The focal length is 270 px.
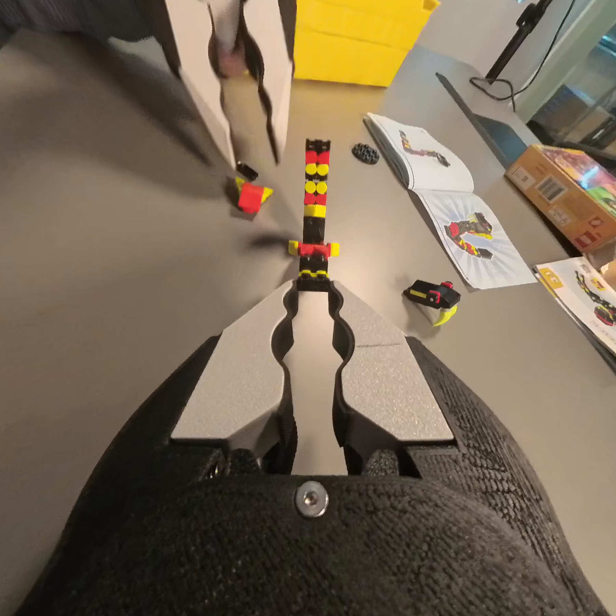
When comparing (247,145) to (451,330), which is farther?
(247,145)

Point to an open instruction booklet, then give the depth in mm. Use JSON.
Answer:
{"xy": [440, 200], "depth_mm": 300}

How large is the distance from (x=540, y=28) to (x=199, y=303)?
12.359 ft

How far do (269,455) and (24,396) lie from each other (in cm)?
11.4

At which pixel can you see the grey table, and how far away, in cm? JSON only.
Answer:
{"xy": [128, 299], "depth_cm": 16.1}

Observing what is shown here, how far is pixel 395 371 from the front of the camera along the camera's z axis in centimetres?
8.1

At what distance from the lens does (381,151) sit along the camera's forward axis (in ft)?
1.085

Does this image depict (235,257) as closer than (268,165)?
Yes

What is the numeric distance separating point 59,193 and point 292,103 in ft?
0.859

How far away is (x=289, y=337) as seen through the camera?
11.8 cm

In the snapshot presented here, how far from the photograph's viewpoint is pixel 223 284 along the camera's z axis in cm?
18.2

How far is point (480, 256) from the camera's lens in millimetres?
276

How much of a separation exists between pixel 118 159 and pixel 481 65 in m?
3.683

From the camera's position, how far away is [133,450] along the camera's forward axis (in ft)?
0.206

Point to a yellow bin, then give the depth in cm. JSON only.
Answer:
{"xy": [355, 34], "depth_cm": 33.4}

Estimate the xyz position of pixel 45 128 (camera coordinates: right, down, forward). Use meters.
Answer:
(-0.191, -0.130, 0.205)

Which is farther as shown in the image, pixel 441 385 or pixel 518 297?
pixel 518 297

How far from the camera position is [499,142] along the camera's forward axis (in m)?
0.455

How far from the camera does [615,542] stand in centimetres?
16.6

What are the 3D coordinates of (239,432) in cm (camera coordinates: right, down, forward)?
(-1.6, 3.0, 6.6)
